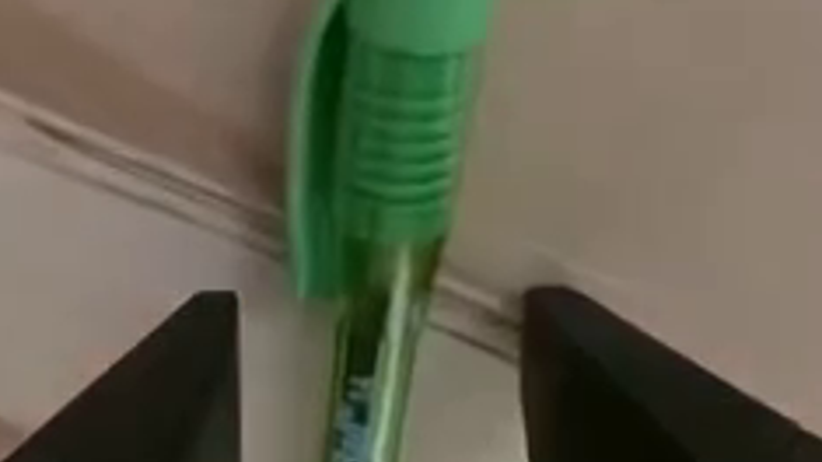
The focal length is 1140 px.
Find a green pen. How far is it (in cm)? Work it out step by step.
Location: (379, 239)
Edges: (287, 182), (449, 210)
Size in the image = √((449 - 287)² + (210 - 182)²) = 164 px
Physical size ≈ 1.4 cm
Depth = focal length · physical size / size in the image = 1140 · 1.4 / 164 = 9.7 cm
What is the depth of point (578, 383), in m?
0.085
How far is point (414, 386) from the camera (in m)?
0.113
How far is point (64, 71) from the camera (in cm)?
10.0
